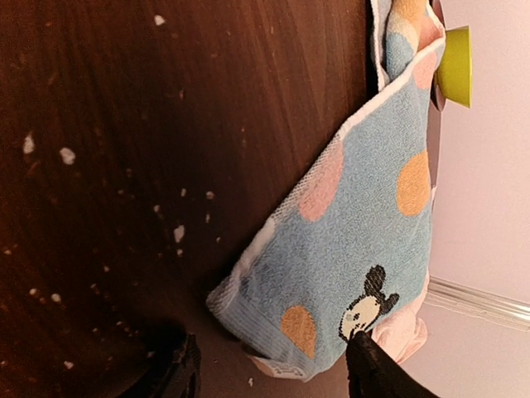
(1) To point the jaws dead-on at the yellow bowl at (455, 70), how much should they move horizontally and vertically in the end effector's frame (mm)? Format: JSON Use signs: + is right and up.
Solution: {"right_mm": 220, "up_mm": 120}
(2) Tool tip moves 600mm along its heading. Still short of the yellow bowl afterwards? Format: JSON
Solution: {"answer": false}
